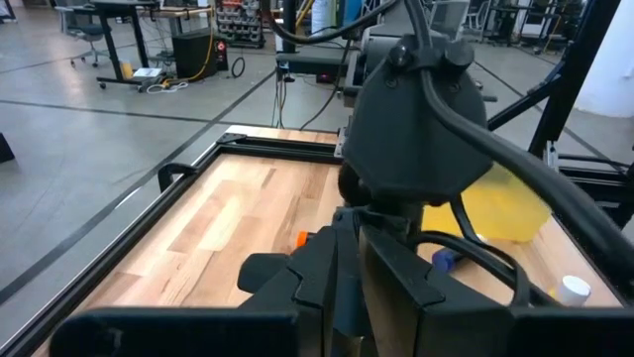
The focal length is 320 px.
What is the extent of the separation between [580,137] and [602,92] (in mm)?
871

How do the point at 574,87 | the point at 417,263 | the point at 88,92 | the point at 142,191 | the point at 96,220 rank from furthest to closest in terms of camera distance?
the point at 88,92 → the point at 142,191 → the point at 96,220 → the point at 574,87 → the point at 417,263

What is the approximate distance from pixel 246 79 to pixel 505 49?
4.66 meters

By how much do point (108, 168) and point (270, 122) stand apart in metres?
1.48

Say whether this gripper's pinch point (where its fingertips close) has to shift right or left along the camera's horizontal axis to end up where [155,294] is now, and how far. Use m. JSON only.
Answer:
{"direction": "left", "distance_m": 0.235}

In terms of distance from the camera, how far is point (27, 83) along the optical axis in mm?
3856

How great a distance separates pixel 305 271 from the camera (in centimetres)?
7.2

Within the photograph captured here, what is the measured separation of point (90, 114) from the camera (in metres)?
3.23

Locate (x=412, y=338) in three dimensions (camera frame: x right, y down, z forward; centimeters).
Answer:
(1.9, 3.2, 6.4)

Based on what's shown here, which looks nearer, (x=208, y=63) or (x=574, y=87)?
(x=574, y=87)

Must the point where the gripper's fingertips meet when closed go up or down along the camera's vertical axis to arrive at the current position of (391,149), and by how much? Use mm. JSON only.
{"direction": "up", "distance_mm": 33}

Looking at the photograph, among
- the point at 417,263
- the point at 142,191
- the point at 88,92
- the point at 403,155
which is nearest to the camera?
the point at 417,263

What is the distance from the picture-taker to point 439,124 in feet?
0.46

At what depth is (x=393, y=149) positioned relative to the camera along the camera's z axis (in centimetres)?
14.1

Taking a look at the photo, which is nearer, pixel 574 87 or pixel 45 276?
pixel 574 87

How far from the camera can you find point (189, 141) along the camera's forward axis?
283.3cm

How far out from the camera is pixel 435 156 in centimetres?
13.8

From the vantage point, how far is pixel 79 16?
14.149ft

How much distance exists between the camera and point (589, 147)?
3.04 m

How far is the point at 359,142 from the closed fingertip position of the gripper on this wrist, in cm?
5.0

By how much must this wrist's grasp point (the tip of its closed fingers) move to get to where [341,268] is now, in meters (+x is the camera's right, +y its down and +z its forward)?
(0.000, 0.024, 0.048)

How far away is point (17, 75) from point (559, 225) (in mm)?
5710

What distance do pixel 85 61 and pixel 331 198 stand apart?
221.61 inches

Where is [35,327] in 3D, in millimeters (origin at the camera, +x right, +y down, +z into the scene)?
(-334, 171, 373)

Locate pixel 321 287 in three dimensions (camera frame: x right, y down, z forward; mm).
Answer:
(0, 21, 65)

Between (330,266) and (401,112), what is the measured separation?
0.09 meters

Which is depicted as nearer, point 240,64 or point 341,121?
point 341,121
